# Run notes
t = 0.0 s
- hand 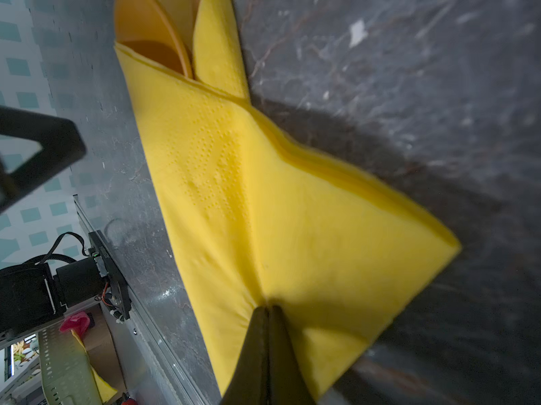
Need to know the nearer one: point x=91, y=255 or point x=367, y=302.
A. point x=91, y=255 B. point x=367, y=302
B.
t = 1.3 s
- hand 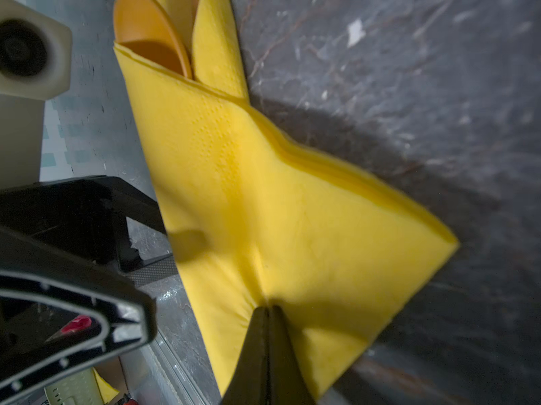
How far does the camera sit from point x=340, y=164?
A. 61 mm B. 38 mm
A.
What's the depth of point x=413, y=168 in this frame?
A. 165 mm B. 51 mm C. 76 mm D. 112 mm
B.
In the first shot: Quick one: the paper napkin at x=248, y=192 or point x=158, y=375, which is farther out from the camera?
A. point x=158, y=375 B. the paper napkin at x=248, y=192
A.
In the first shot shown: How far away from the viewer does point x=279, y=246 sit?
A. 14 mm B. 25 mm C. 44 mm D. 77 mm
D.
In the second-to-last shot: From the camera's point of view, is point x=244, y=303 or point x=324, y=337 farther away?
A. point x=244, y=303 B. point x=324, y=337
A.
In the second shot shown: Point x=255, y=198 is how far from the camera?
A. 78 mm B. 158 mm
A.
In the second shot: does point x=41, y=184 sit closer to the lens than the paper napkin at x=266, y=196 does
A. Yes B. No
B.
